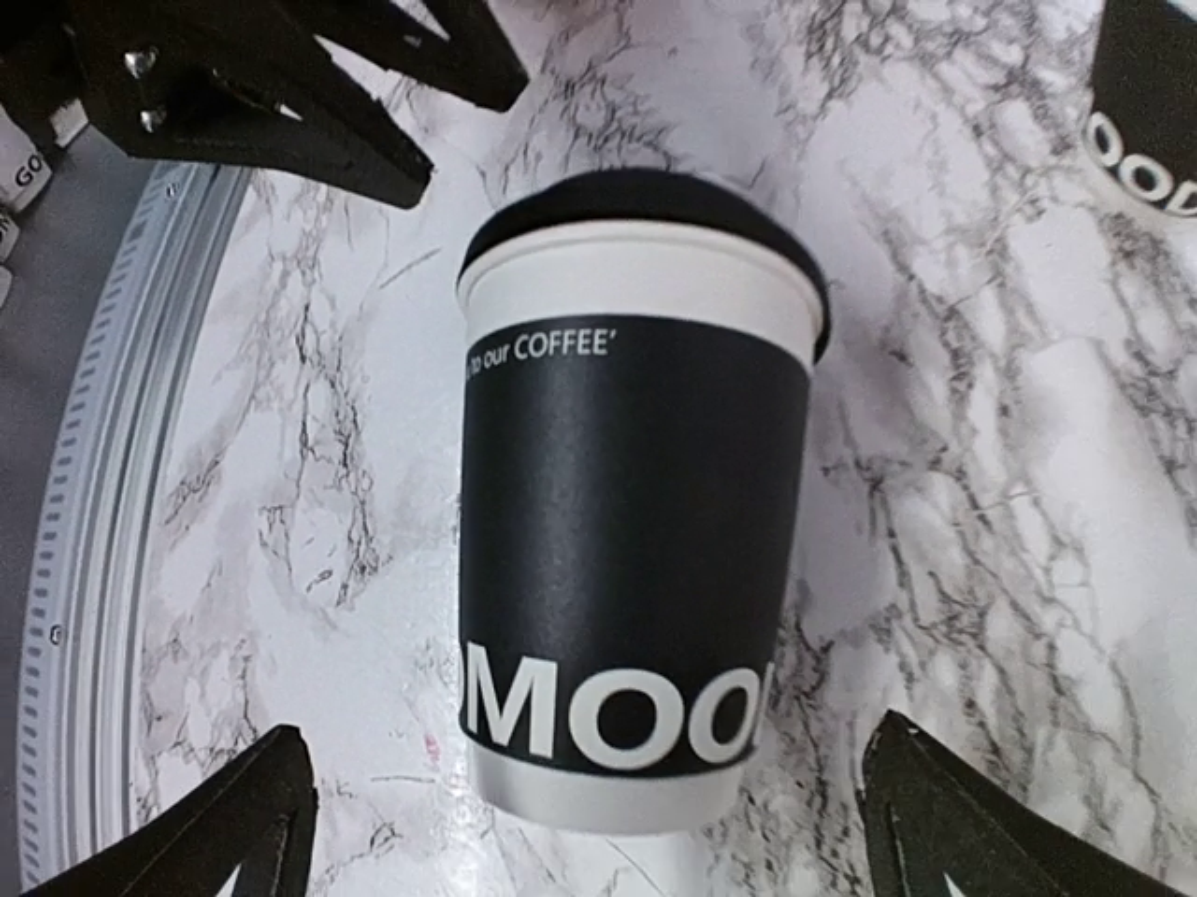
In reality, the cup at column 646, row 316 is 2.5 inches wide.
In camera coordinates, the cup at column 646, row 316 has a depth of 4.3 inches.
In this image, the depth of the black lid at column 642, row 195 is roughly 4.4 inches.
